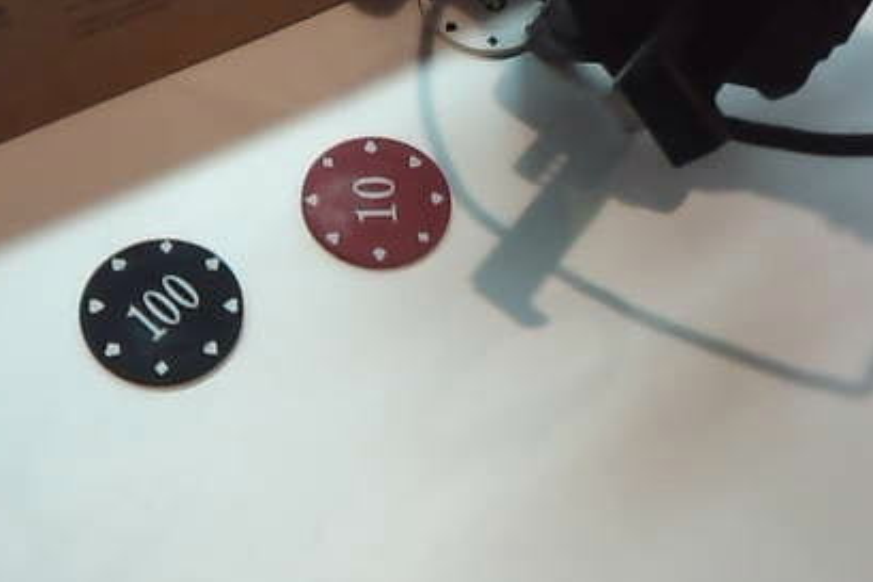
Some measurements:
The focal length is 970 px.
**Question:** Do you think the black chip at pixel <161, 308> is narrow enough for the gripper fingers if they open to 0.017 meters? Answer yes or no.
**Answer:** No.

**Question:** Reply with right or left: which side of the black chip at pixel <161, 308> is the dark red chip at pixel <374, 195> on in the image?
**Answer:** Right.

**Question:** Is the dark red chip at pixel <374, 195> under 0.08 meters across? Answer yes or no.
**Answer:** Yes.

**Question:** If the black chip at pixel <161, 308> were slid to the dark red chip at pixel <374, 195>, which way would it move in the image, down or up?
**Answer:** Up.

